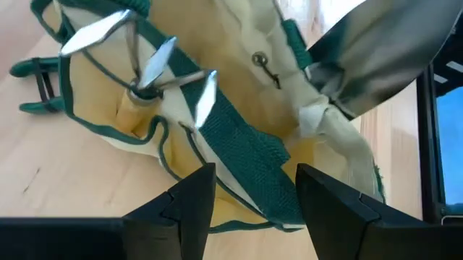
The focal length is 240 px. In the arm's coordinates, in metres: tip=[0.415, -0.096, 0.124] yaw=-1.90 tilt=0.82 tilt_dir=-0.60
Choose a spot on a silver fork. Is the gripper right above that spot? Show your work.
Silver fork: pixel (155, 68)
Going straight down, the gripper lands at: (255, 173)
Gap right in the image ≈ -0.050 m
Gap up in the image ≈ 0.041 m
Image right, in the arm's axes = (cos(yaw), sin(yaw)) = (cos(-1.90), sin(-1.90)) = (-0.323, -0.946)
Image up, in the arm's axes = (-sin(yaw), cos(yaw)) = (0.946, -0.323)
Move = gap right × image right + gap up × image up = -0.050 × (-0.323, -0.946) + 0.041 × (0.946, -0.323) = (0.055, 0.034) m
Goal = tip + move = (0.415, -0.096) + (0.055, 0.034) = (0.470, -0.062) m
Length of the move = √(0.055² + 0.034²) = 0.065 m
Lined up (within 0.02 m)? 0.065 ≥ 0.02, so no
